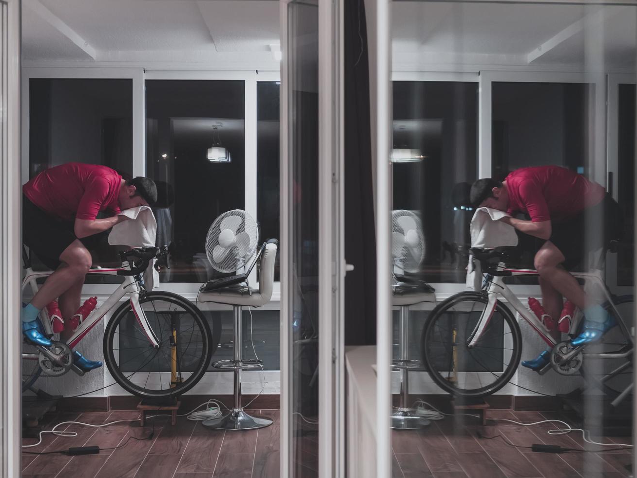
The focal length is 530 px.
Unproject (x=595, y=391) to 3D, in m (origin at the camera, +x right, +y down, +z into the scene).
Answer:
(0.31, 0.17, 0.60)

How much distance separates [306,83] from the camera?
74.9 inches

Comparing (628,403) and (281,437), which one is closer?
(628,403)

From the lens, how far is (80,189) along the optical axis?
11.6 ft

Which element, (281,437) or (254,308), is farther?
(254,308)

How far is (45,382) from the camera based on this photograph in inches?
143

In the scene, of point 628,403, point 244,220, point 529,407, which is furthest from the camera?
point 244,220

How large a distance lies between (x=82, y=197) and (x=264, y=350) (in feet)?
5.39

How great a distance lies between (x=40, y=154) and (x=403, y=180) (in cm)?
348

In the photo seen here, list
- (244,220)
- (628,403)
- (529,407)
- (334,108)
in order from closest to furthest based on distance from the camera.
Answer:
(628,403) < (529,407) < (334,108) < (244,220)

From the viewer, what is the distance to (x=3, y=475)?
80.7 inches

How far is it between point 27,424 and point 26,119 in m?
2.06

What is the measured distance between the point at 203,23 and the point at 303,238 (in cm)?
209

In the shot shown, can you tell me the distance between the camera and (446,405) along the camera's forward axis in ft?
3.10

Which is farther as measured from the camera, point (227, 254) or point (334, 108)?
point (227, 254)

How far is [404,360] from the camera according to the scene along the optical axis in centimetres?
108

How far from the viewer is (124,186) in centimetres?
365

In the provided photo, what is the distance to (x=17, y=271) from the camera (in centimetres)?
205

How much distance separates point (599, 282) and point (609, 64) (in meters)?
0.23

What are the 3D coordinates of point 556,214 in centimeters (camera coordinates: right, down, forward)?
(29, -3, 64)

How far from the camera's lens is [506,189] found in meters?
0.75

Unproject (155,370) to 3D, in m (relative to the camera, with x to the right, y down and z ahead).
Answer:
(-1.17, 0.95, 3.80)

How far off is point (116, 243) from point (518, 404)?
3.37 m
